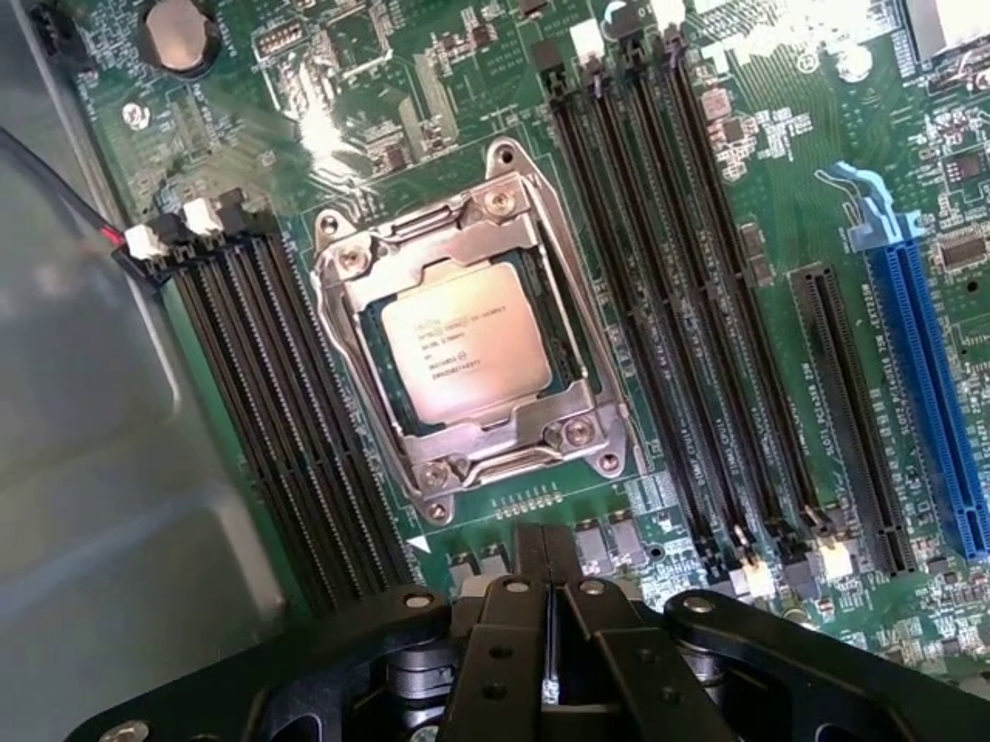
Q: The green motherboard at pixel (x=727, y=93) is how far from the cpu at pixel (x=461, y=342) (mm)? No need to be exact.
A: Best guess: 100 mm.
Q: Any idea how wide the cpu is (mm)? No need to be exact.
A: 43 mm wide.
